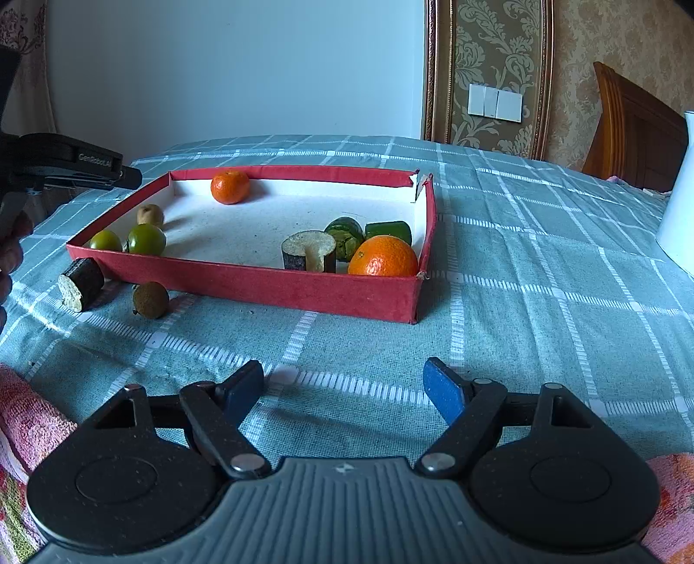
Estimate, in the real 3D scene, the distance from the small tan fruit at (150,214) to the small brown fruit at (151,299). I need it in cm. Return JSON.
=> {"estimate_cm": 14.3}
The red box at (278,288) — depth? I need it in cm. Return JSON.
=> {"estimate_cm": 19.2}
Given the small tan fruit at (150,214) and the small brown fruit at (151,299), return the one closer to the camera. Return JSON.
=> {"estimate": "small brown fruit"}
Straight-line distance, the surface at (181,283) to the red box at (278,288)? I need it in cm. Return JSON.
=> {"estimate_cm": 7.7}
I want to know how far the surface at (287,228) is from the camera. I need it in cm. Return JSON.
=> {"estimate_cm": 29.1}
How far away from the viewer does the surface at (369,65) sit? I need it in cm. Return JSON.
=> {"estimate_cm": 73.2}
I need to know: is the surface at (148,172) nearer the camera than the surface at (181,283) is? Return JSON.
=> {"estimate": false}
